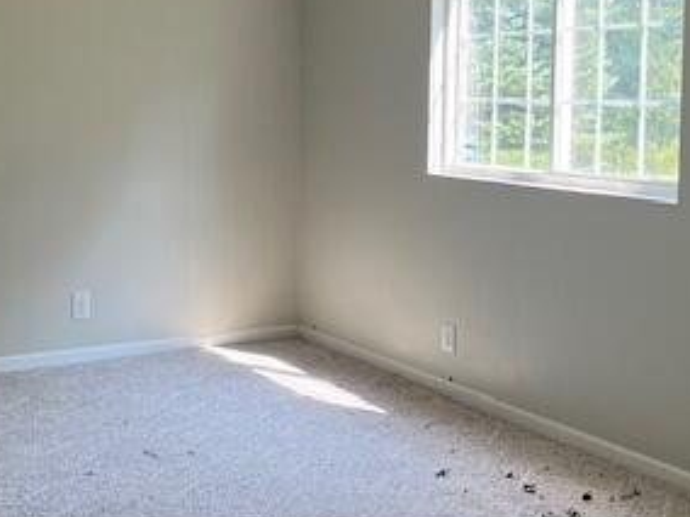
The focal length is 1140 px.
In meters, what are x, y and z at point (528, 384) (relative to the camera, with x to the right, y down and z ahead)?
(0.73, 0.50, 4.65)

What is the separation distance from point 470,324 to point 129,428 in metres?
1.50

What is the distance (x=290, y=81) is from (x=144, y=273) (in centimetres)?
127

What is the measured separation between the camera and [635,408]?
4172 millimetres

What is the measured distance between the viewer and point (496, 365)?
4.80 m

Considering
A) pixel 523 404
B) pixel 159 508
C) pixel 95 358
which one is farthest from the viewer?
pixel 95 358

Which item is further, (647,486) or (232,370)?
(232,370)

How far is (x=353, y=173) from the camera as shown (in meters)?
5.67

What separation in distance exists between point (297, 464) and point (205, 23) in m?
2.52

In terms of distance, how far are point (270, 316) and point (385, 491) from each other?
232 cm

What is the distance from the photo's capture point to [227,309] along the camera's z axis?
5991 mm

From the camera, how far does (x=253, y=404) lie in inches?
193

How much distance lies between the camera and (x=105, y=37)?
17.8 ft

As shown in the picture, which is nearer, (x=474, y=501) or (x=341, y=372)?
(x=474, y=501)

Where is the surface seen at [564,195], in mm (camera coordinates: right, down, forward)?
(832, -243, 4395)

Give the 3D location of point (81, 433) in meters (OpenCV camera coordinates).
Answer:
(-1.04, 0.69, 4.48)

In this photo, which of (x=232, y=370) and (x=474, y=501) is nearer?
(x=474, y=501)

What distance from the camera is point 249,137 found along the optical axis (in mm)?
5913

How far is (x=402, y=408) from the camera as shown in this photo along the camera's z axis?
16.0 feet

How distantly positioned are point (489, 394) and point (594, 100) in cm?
131

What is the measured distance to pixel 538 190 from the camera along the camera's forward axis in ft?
14.8

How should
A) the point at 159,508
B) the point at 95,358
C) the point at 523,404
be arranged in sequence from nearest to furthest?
the point at 159,508 → the point at 523,404 → the point at 95,358

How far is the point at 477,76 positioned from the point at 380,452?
1.71 m
